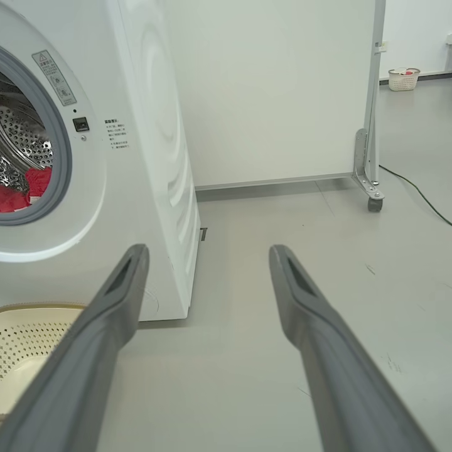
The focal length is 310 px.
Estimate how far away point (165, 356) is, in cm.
63.0
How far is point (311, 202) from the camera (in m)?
1.097
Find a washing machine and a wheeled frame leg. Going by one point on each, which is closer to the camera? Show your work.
Washing machine: pixel (19, 52), depth ≈ 42.3 cm
Wheeled frame leg: pixel (360, 152), depth ≈ 100.8 cm
Depths: 42.3 < 100.8
Answer: washing machine
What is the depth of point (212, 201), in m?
1.241
